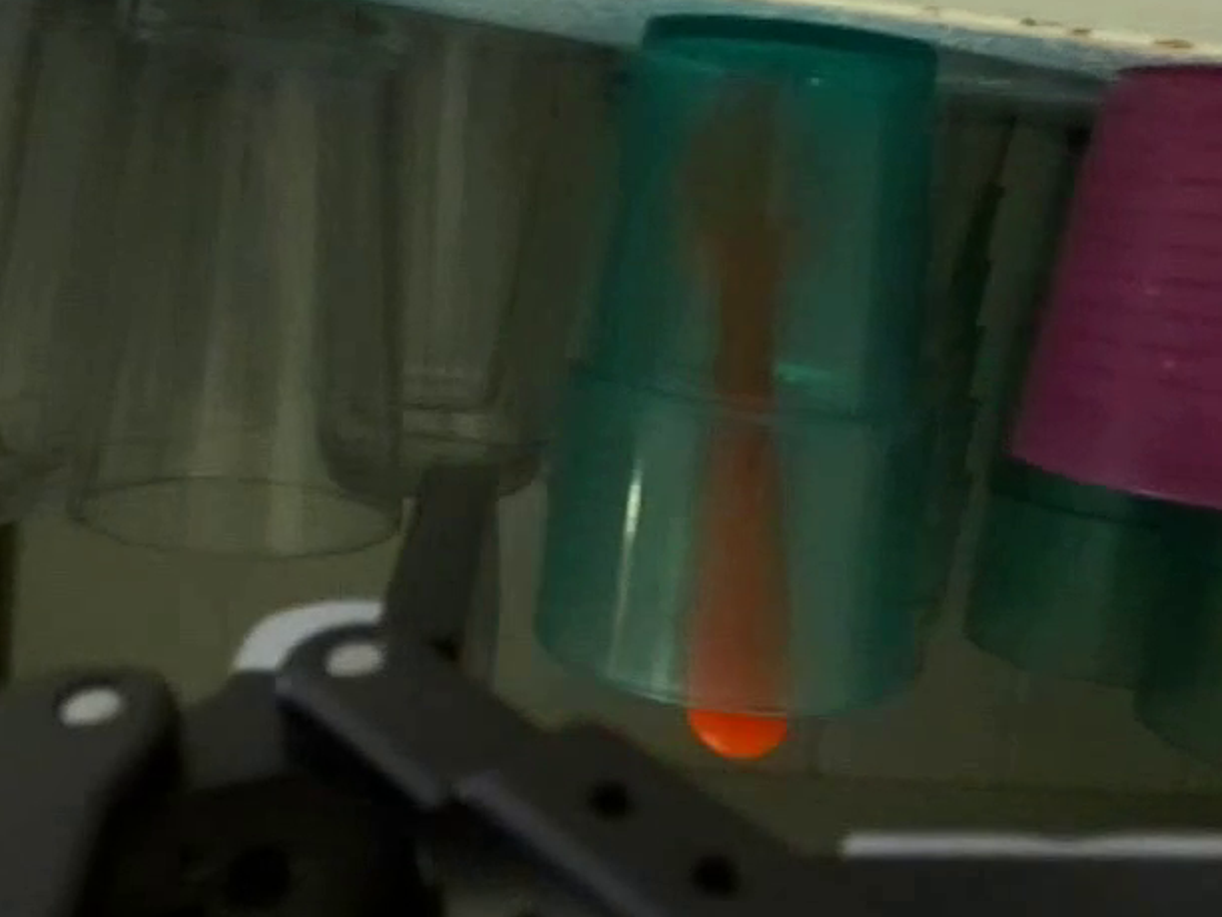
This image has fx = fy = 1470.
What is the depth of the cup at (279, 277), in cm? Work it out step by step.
True size ≈ 7.6 cm
Edges: (115, 260), (391, 290)
Size in the image = sqrt((391 - 115)^2 + (290 - 260)^2) = 278 px
Depth = focal length * true size / size in the image = 1470 * 7.6 / 278 = 40.2 cm
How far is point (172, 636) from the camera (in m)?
0.565
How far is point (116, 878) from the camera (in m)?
0.095
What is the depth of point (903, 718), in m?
0.599
